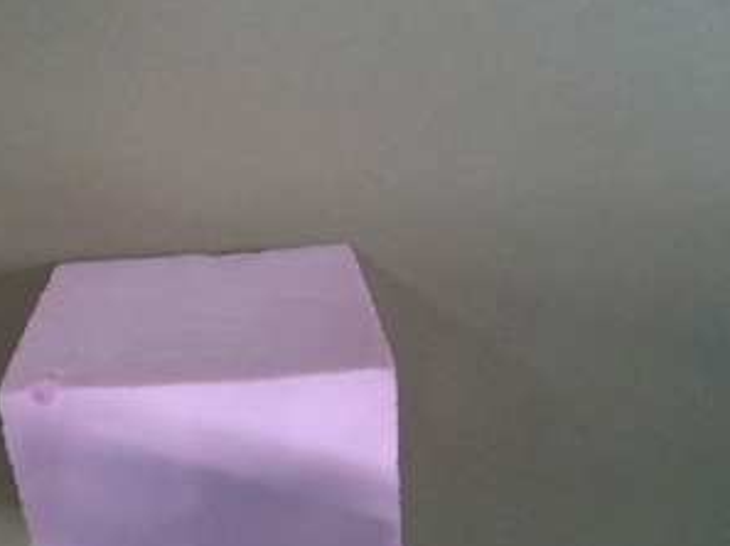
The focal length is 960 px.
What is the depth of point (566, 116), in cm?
18.9
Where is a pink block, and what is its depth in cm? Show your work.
Pixel: (210, 466)
Endpoints: (12, 477), (400, 454)
Span in pixels = sqrt((400 - 12)^2 + (477 - 454)^2) = 389 px
Real span: about 6.2 cm
Depth = focal length * real span / span in pixels = 960 * 6.2 / 389 = 15.3 cm
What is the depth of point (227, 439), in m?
0.15
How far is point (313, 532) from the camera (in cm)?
15.4
